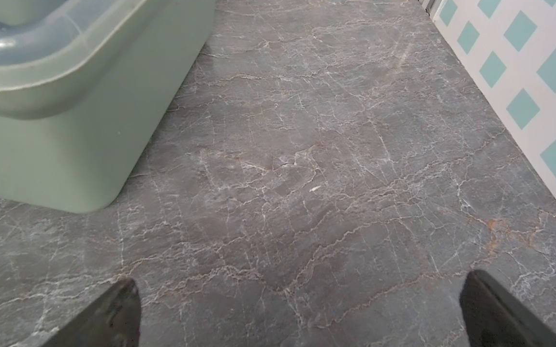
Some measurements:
Q1. Give the depth of the spot at [465, 322] relative to the camera. Use metres.
A1. 0.100 m

Q2. How far from the camera would you say the spot at [327, 89] is? Use metres.
A2. 0.290 m

Q3. what is distance of the spot at [283, 124] to the camera
Use metres.
A3. 0.257 m

Q4. is the spot at [90, 193] nearer to camera compared to the spot at [412, 196]
A4. Yes

Q5. I'd like the distance from the camera to the spot at [534, 111]. Use metres.
A5. 0.321 m

Q6. What depth does the camera see the spot at [37, 294] at? Use metres.
A6. 0.173 m

